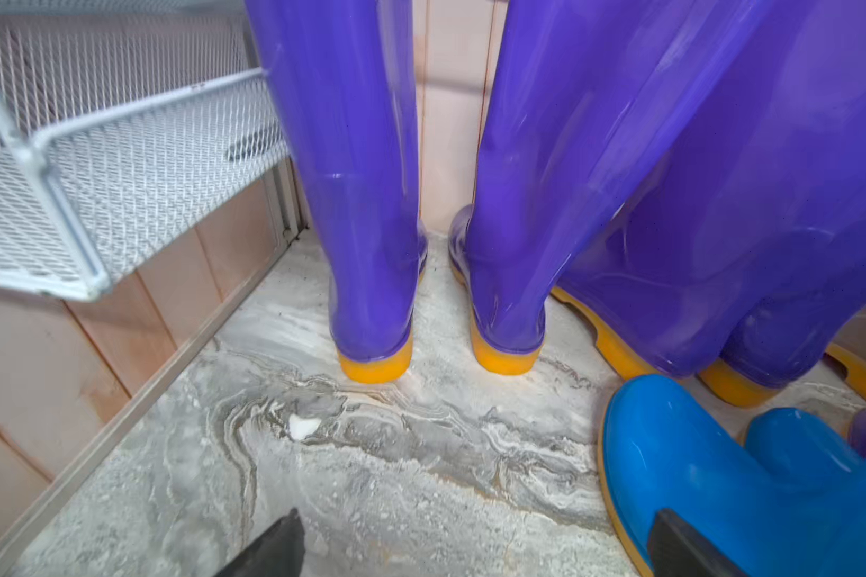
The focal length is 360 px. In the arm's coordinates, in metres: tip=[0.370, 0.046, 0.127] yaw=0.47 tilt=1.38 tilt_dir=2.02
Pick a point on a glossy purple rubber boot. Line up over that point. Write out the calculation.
Glossy purple rubber boot: pixel (850, 82)
Where the gripper would land: below the image
Gap right in the image ≈ 0.166 m
Gap up in the image ≈ 0.152 m
Image right, in the arm's axes = (cos(yaw), sin(yaw)) = (cos(0.47), sin(0.47)) = (0.892, 0.453)
Image up, in the arm's axes = (-sin(yaw), cos(yaw)) = (-0.453, 0.892)
Move = gap right * image right + gap up * image up = 0.166 * (0.892, 0.453) + 0.152 * (-0.453, 0.892) = (0.079, 0.211) m
Target = tip + move = (0.370, 0.046) + (0.079, 0.211) = (0.449, 0.257) m
Length of the move = sqrt(0.079^2 + 0.211^2) = 0.225 m
Lined up before the move (within 0.02 m)? 0.225 >= 0.02, so no
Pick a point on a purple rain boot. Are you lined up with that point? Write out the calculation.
Purple rain boot: pixel (335, 49)
Where the gripper would land: below the image
Gap right in the image ≈ -0.062 m
Gap up in the image ≈ 0.118 m
Image right, in the arm's axes = (cos(yaw), sin(yaw)) = (cos(0.47), sin(0.47)) = (0.892, 0.453)
Image up, in the arm's axes = (-sin(yaw), cos(yaw)) = (-0.453, 0.892)
Move = gap right * image right + gap up * image up = -0.062 * (0.892, 0.453) + 0.118 * (-0.453, 0.892) = (-0.109, 0.077) m
Target = tip + move = (0.370, 0.046) + (-0.109, 0.077) = (0.261, 0.123) m
Length of the move = sqrt((-0.109)^2 + 0.077^2) = 0.133 m
Lined up (within 0.02 m)? 0.133 >= 0.02, so no
